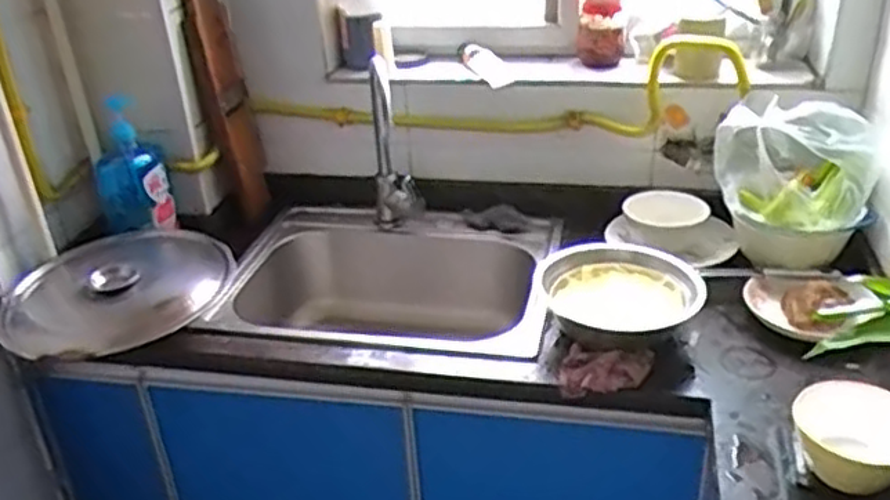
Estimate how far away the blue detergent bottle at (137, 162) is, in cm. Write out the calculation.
Edges: (112, 94), (144, 229)
Real size ≈ 21.9 cm
Size in pixels = sqrt((144 - 112)^2 + (229 - 94)^2) = 139 px
Focal length ≈ 820 px
Distance = focal length * real size / size in pixels = 820 * 21.9 / 139 = 129.2 cm
